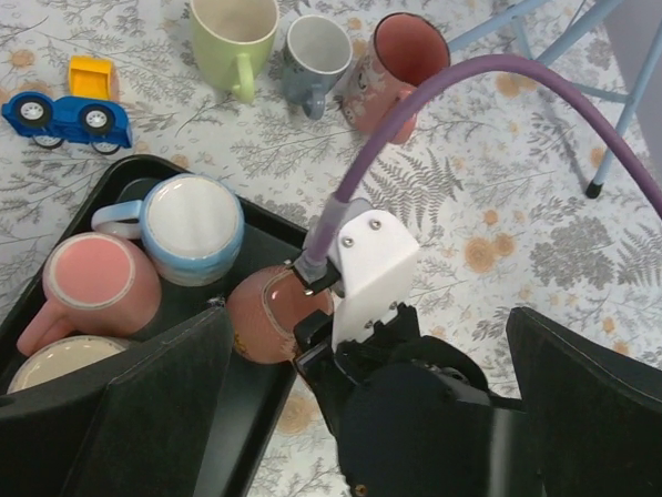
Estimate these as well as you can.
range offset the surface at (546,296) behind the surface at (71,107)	15 cm
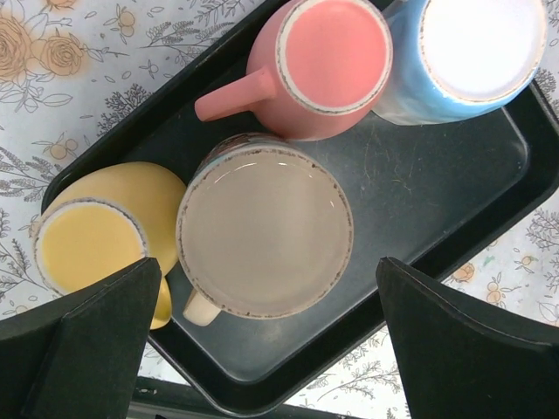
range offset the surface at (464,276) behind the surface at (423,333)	22 cm
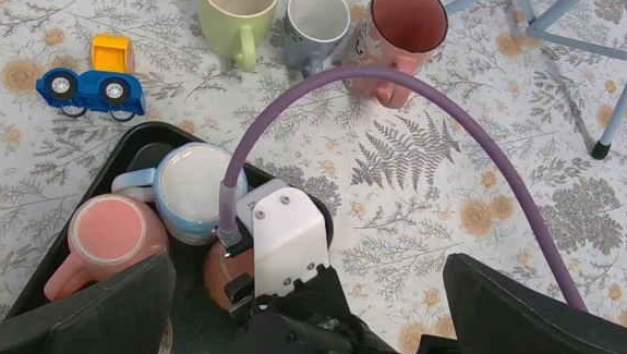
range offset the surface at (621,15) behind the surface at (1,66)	25 cm
